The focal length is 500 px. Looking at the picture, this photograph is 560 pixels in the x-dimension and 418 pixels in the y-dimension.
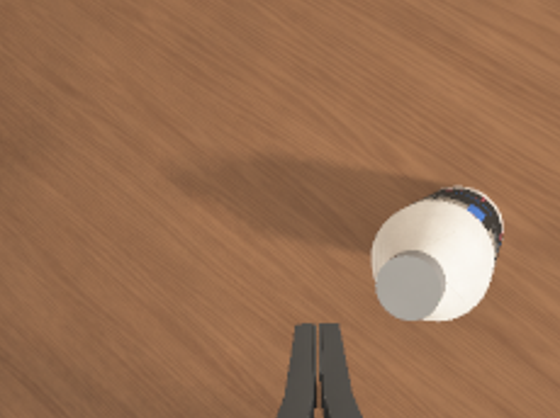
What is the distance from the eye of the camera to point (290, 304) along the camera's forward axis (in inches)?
17.38

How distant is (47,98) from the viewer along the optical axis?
0.54 m

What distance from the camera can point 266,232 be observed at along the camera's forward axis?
44.4 cm

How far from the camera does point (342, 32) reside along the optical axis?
1.281 ft

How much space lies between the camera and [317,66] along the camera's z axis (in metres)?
0.40

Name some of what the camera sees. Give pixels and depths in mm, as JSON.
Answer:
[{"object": "bottle", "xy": [446, 244], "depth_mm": 238}]

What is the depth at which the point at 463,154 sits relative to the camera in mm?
358

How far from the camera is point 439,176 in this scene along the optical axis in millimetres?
368

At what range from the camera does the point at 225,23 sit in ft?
1.43
